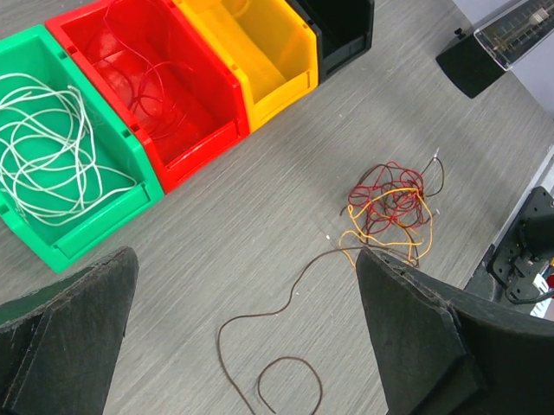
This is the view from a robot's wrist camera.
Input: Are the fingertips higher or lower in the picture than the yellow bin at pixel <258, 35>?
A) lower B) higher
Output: A
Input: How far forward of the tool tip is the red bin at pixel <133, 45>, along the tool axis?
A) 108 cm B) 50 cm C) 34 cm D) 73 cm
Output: C
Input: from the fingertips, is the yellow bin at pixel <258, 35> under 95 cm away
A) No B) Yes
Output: B
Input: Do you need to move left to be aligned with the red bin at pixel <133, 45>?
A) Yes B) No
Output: A
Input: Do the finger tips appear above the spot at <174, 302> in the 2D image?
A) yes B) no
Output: A
